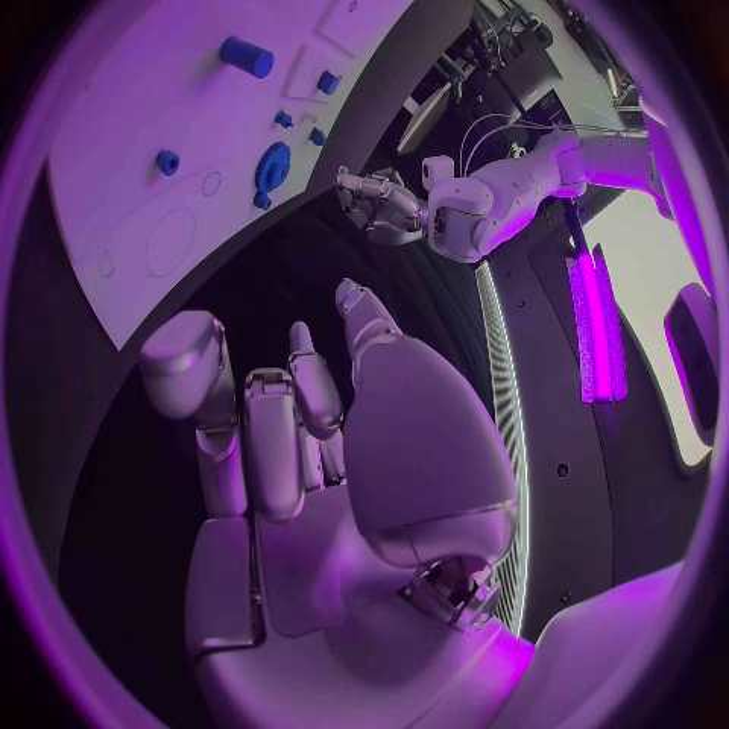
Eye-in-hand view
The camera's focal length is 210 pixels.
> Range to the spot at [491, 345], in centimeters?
169.6 centimeters or so.
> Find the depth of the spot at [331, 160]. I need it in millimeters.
It's 380 millimeters away.
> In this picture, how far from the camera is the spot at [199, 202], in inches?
Maybe 5.6 inches.
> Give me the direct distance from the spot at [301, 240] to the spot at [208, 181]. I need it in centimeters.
It's about 57.9 centimeters.
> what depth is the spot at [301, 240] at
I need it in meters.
0.668 meters from the camera.
